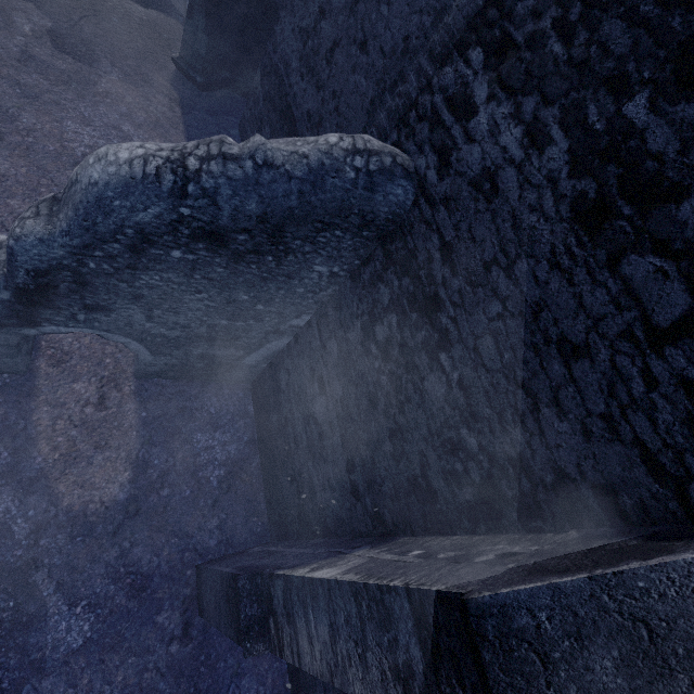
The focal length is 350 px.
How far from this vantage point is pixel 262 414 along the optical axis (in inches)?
234

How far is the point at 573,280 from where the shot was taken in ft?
6.89

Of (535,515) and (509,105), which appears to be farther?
(509,105)

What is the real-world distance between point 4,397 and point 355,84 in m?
6.52

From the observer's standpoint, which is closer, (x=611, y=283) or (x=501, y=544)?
(x=611, y=283)

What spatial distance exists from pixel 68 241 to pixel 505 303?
11.6 ft

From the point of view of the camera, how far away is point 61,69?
7.21 metres

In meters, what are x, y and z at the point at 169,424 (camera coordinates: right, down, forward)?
(-2.79, 1.22, 5.47)

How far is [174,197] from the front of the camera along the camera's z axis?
2791 millimetres

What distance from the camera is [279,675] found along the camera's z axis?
486 cm

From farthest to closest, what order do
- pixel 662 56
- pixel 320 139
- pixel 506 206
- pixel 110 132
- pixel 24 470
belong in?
pixel 110 132 > pixel 24 470 > pixel 320 139 > pixel 506 206 > pixel 662 56

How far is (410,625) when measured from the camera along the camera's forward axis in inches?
70.3

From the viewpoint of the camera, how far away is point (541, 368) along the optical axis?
7.33 ft

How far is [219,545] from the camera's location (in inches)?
202

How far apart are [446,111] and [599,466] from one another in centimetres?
289

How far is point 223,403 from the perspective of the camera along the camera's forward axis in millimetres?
6070

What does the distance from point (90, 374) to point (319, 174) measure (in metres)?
4.62

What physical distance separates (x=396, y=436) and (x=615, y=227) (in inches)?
89.8

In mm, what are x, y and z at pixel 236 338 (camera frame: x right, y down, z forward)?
(-1554, -115, 4898)

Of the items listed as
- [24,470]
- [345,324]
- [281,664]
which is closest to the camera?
[345,324]

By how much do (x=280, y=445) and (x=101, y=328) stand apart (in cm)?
284

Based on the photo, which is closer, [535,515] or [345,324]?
[535,515]

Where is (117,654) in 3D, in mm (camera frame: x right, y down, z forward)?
(-2721, 3648, 4117)
